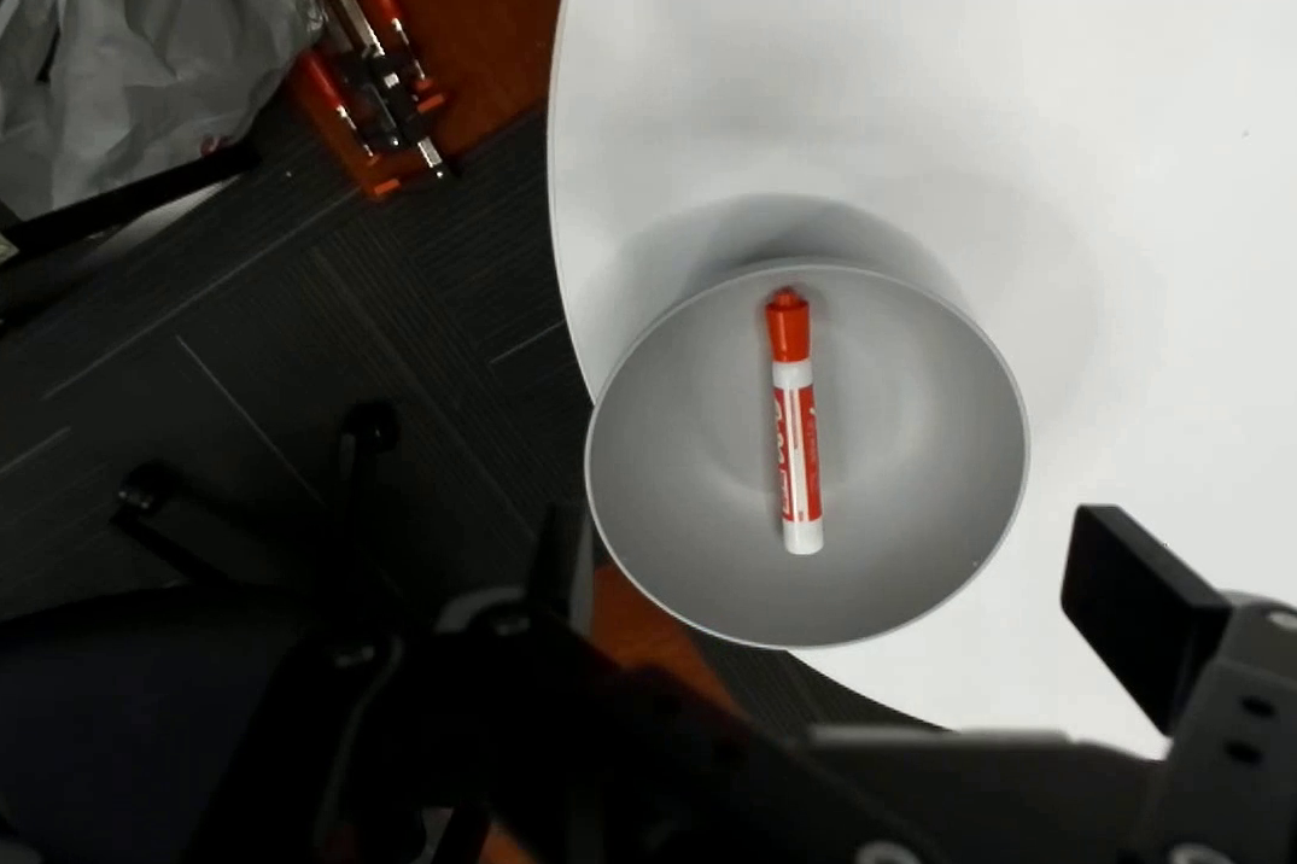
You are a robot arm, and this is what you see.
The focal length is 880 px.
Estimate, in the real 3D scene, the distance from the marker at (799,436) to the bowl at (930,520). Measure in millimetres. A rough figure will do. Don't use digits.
seventy-two millimetres

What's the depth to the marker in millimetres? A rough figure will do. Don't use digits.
three hundred eighty-eight millimetres

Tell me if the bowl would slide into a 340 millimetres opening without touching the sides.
yes

